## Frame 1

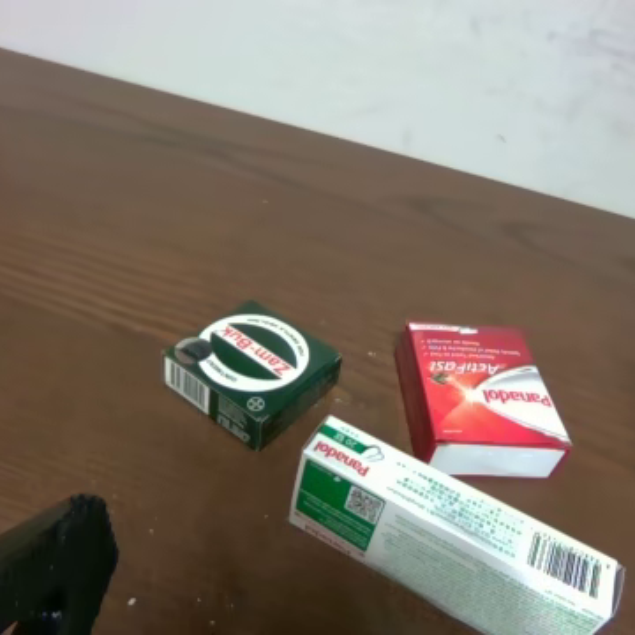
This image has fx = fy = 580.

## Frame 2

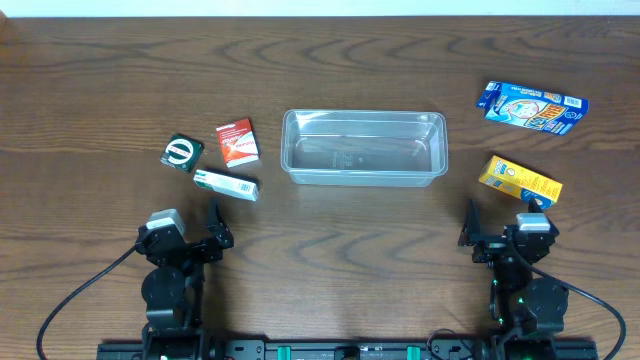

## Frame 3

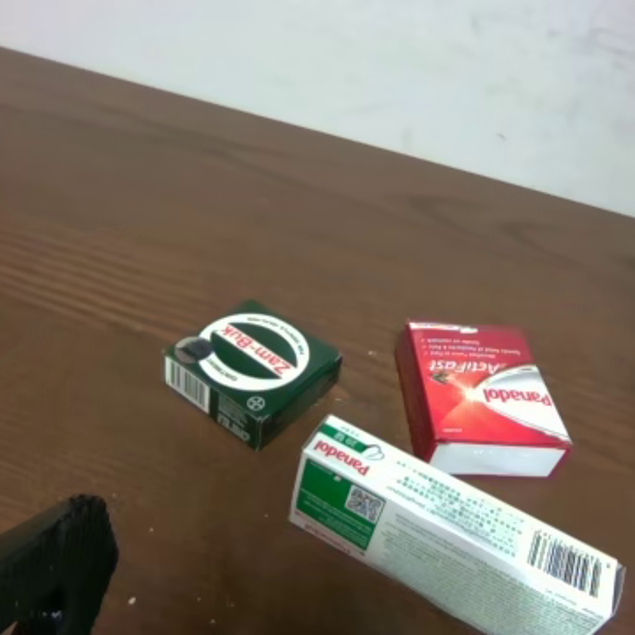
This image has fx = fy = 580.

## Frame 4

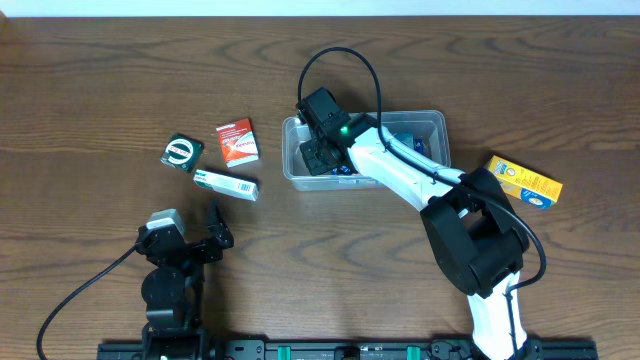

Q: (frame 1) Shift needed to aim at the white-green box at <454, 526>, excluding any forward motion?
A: You'd go 30 mm to the right and 85 mm down.
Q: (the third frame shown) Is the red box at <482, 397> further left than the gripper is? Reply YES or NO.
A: NO.
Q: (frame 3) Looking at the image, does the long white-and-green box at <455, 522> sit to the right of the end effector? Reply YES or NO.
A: YES.
